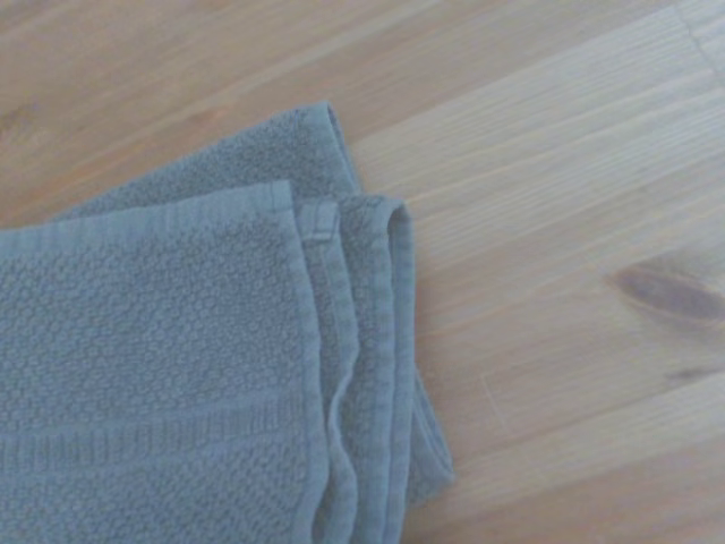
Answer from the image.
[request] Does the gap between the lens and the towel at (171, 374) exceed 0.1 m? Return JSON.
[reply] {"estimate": true}
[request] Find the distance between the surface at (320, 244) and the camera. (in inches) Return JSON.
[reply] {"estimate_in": 10.1}
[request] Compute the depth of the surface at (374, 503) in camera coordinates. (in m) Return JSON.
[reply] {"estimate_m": 0.236}
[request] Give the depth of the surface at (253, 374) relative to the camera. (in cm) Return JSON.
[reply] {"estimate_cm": 25.1}
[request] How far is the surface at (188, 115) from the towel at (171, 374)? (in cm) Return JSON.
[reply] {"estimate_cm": 12.7}
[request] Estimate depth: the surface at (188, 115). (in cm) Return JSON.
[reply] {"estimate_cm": 32.1}
